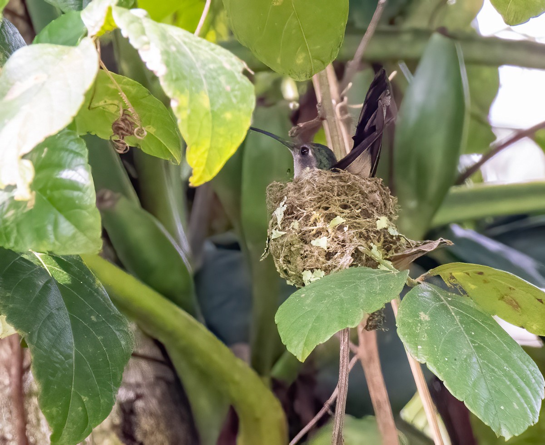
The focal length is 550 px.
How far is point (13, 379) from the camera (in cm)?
25.6
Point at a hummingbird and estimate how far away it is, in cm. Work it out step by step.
Position in the image: (362, 138)
Edge pixels: (294, 175), (394, 106)
Apparent size = sqrt((394 - 294)^2 + (175 - 106)^2) = 121 px
Actual size ≈ 5.2 cm
Distance = focal length * actual size / apparent size = 550 * 5.2 / 121 = 23.6 cm
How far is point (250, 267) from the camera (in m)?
0.313
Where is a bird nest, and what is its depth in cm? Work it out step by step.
Position in the image: (334, 225)
Edge pixels: (269, 223), (448, 242)
Apparent size = sqrt((448 - 269)^2 + (242 - 223)^2) = 180 px
Actual size ≈ 7.3 cm
Distance = focal length * actual size / apparent size = 550 * 7.3 / 180 = 22.3 cm
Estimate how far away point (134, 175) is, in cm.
30.9
